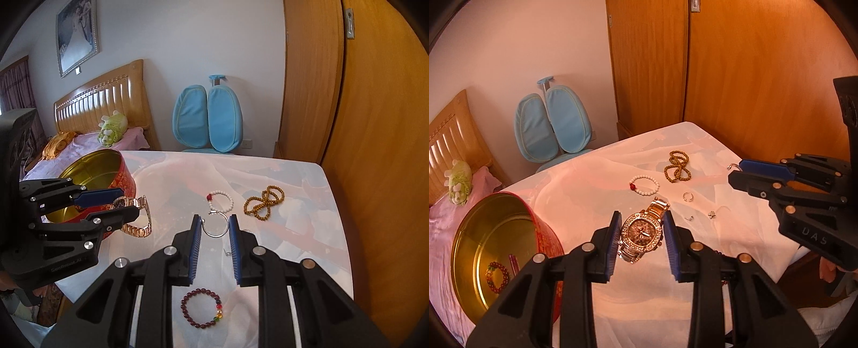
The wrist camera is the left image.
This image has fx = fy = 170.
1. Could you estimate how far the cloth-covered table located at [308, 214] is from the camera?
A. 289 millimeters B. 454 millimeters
A
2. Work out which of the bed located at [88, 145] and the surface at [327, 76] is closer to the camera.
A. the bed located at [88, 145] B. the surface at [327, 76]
B
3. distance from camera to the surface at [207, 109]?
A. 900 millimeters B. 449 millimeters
A
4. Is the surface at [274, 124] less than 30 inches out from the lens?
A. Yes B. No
B
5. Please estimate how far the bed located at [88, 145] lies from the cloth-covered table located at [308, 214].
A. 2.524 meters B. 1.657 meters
B
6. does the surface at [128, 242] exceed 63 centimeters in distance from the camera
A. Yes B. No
B
